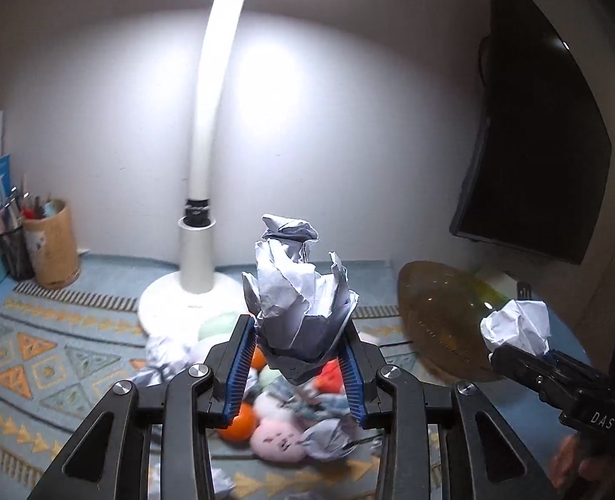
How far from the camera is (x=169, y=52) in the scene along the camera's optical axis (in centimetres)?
24.3

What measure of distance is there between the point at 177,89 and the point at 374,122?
29.7 centimetres

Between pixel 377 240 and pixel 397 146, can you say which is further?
pixel 377 240

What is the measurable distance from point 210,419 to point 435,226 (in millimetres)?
532

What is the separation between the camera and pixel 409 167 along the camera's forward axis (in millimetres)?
418

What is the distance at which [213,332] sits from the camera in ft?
0.810

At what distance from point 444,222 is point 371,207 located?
188 mm

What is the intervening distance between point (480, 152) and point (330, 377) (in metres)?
0.372

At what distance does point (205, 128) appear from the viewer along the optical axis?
0.251 meters

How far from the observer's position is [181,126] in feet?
0.991

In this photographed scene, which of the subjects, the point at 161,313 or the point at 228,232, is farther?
the point at 228,232

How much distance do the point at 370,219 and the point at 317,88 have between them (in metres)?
0.238

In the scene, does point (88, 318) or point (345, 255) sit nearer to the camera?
point (88, 318)

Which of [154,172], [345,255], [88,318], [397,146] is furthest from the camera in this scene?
[345,255]

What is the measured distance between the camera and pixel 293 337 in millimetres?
88

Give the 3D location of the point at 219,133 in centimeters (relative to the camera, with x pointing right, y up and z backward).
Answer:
(-12.1, 16.3, -32.1)

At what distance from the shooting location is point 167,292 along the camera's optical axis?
315 millimetres

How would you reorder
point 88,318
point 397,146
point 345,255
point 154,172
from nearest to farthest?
point 88,318 → point 154,172 → point 397,146 → point 345,255

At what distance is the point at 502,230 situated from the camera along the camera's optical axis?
39.6 cm

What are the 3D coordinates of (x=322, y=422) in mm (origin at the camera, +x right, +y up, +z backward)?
(14, -144, -184)

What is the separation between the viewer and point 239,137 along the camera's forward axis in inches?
13.09

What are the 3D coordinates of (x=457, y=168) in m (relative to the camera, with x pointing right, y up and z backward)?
(0.301, 0.163, -0.440)

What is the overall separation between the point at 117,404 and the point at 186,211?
281 millimetres
